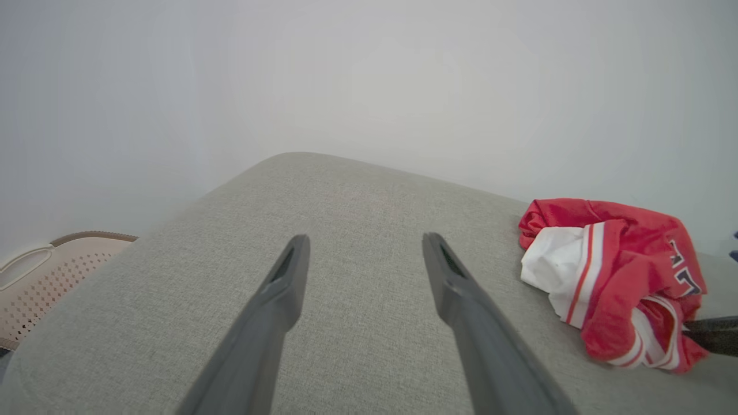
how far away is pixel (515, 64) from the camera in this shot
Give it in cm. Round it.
55cm
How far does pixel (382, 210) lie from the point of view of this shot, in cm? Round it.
38cm
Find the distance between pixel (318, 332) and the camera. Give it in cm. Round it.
24cm
